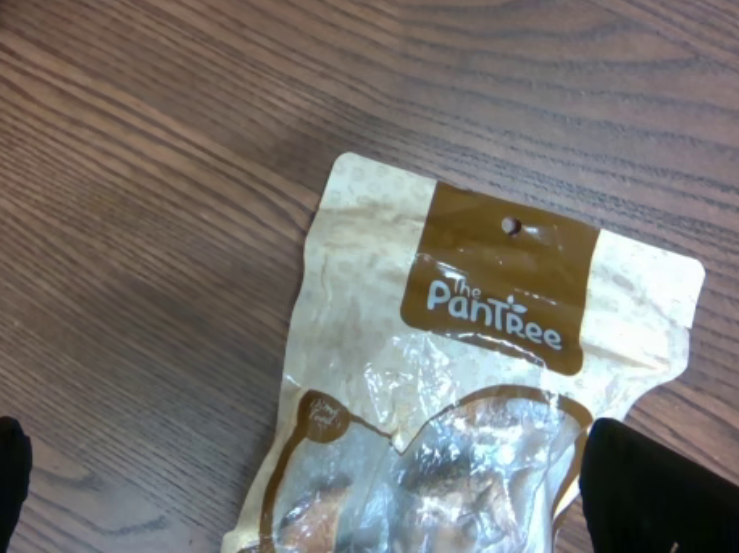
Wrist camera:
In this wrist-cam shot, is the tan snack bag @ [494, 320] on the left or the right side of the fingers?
Right

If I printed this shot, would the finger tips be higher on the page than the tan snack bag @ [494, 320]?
No

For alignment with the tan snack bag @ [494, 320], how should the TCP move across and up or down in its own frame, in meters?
Right 0.075m, down 0.034m

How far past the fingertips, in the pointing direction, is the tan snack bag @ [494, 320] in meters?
0.098m

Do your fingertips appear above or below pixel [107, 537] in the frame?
Above

